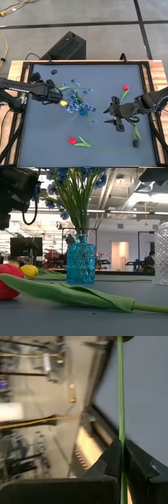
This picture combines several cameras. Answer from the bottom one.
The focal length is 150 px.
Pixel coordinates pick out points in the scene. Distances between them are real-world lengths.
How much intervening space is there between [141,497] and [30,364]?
11.403ft

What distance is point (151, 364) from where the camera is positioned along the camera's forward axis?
0.241m

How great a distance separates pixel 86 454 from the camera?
0.464m

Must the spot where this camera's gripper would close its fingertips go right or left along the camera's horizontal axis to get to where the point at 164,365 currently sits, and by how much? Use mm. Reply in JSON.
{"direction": "right", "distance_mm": 98}

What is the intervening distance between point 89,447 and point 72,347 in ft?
7.654

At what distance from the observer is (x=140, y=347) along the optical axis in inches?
10.07

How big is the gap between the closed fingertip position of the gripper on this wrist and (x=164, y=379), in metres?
0.175

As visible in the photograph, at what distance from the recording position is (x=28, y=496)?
0.039m

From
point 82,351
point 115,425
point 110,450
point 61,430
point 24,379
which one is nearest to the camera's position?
point 110,450

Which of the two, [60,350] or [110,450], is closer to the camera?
[110,450]

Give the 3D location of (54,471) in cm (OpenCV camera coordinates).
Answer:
(-71.5, 128.9, 388.4)

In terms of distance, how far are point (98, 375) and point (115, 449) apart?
11.52 inches

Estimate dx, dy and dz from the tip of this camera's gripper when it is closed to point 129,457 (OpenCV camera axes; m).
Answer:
(-0.003, 0.001, -0.027)

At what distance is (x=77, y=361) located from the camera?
7.812ft

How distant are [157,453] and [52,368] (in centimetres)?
304.1

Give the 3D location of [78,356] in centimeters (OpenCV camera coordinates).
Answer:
(-6.6, -95.1, 230.2)

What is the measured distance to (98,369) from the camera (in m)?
0.346

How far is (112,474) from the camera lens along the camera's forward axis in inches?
2.33

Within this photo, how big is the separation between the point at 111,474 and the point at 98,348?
31.5 centimetres

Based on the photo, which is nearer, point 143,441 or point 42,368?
point 143,441

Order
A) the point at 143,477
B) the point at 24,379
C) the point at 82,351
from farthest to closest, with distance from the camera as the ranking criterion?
the point at 24,379, the point at 82,351, the point at 143,477

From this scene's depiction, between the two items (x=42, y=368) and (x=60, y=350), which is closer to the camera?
(x=60, y=350)

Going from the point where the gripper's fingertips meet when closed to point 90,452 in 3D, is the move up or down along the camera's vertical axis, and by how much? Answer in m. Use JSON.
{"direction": "down", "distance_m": 0.075}

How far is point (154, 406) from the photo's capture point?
0.805 feet

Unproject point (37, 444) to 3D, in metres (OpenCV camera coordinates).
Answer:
(-1.280, 0.685, 4.462)

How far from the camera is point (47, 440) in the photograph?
13.305ft

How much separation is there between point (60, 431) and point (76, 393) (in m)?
1.075
